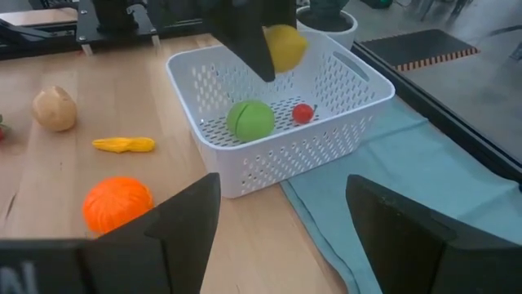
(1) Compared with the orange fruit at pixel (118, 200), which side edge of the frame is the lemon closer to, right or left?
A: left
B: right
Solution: B
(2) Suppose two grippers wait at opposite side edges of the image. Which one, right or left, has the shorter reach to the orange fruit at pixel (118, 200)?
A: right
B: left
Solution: B
